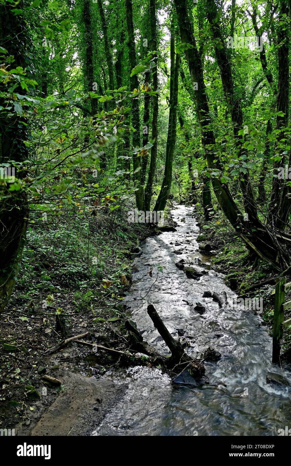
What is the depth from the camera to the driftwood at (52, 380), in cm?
409.8
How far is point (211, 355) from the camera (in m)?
5.42
